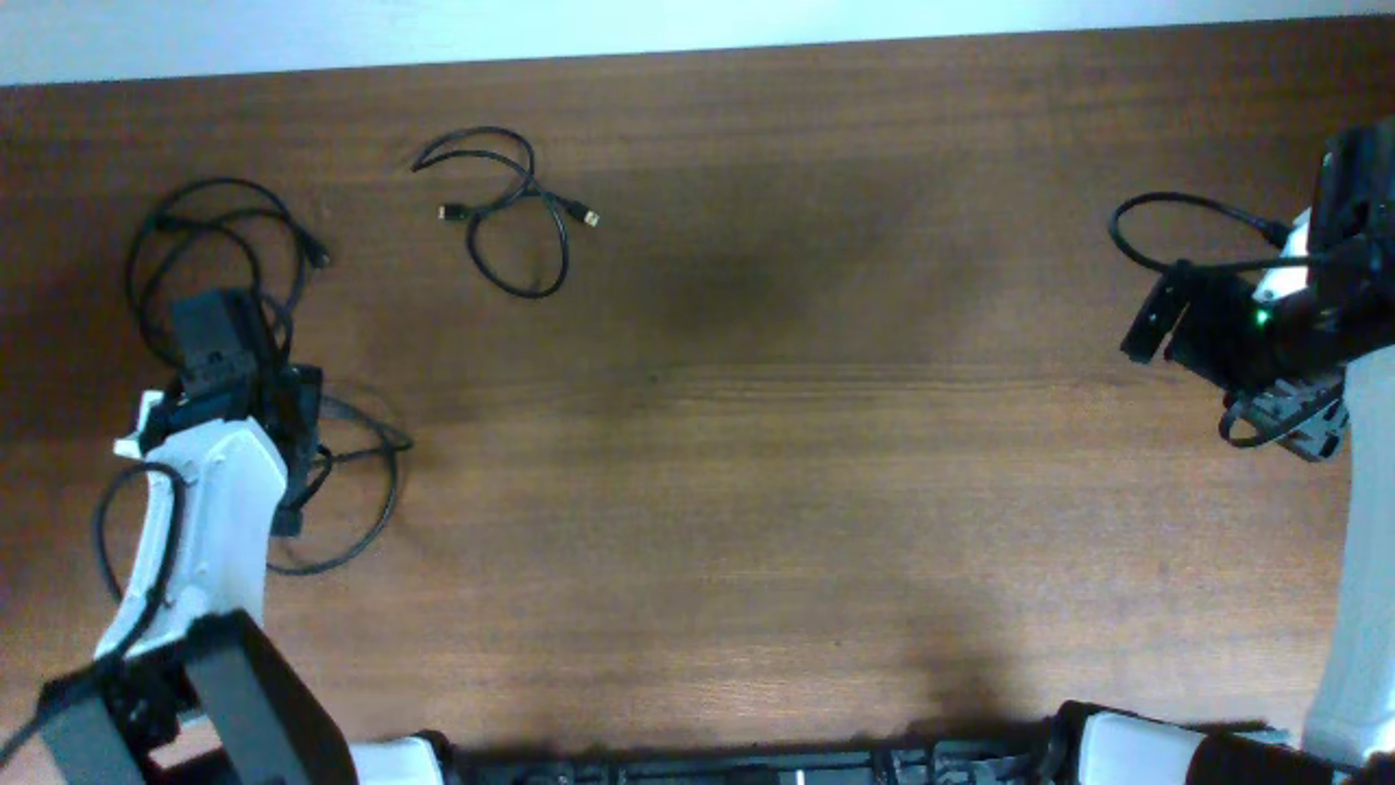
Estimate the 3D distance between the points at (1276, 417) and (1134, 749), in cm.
21.9
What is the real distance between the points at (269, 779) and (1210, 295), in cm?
57.3
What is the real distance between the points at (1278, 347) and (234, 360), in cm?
63.6
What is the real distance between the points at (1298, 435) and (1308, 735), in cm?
23.3
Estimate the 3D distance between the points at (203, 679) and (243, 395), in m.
0.22
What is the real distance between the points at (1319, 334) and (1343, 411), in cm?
14.2
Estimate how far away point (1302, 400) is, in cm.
59.4
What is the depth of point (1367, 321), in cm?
44.5
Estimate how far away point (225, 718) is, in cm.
42.8
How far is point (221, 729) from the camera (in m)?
0.43
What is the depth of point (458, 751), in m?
0.72
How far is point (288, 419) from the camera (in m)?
0.63
